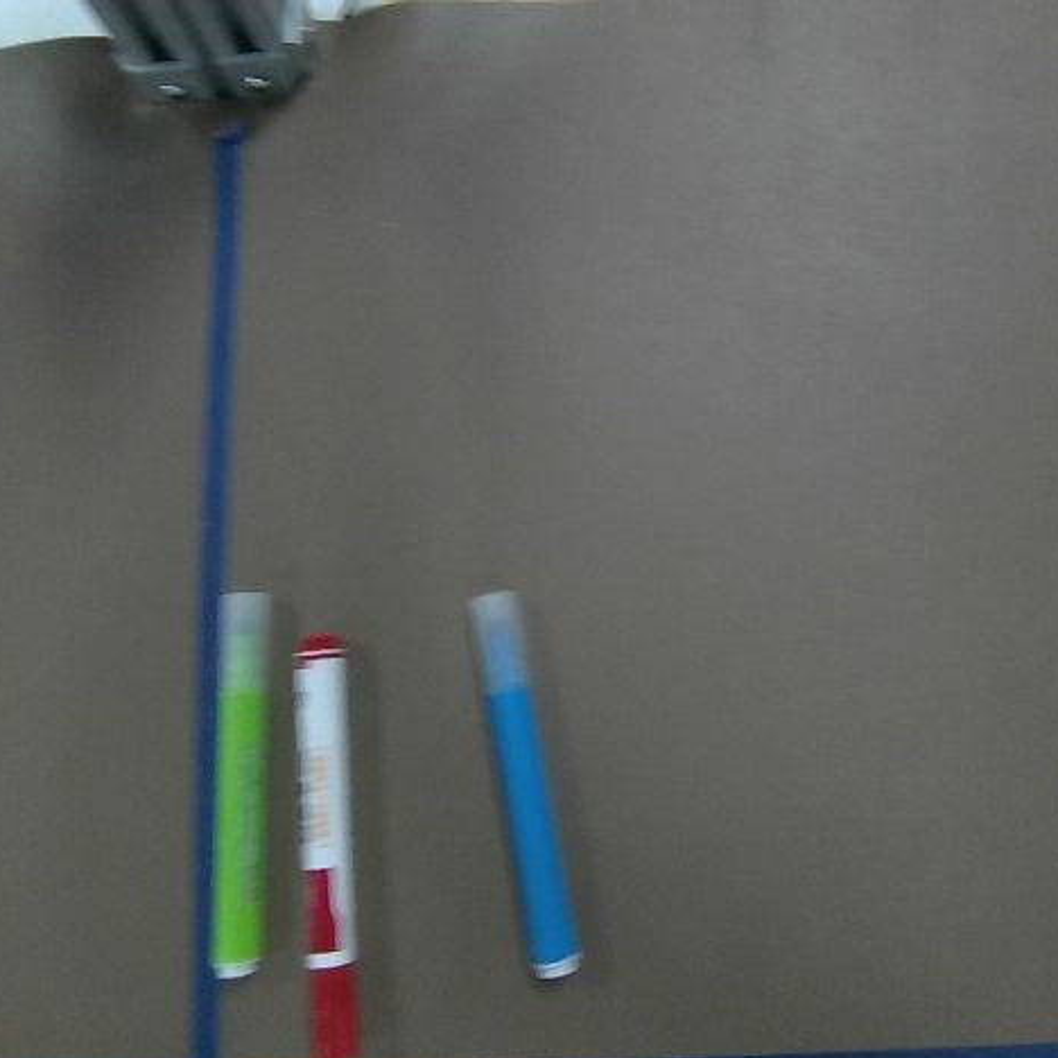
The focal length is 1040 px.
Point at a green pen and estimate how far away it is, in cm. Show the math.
Position in the image: (238, 939)
Edges: (237, 978), (245, 593)
Span in pixels = √((245 − 237)² + (978 − 593)²) = 385 px
True span ≈ 13.1 cm
Distance from the camera = focal length × true span ÷ span in pixels = 1040 × 13.1 ÷ 385 = 35.4 cm
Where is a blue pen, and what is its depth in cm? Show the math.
Position in the image: (554, 948)
Edges: (490, 593), (559, 978)
Span in pixels = √((559 − 490)² + (978 − 593)²) = 391 px
True span ≈ 13.0 cm
Distance from the camera = focal length × true span ÷ span in pixels = 1040 × 13.0 ÷ 391 = 34.6 cm
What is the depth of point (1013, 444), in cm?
36.4
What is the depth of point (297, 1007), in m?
0.354
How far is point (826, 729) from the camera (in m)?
0.356
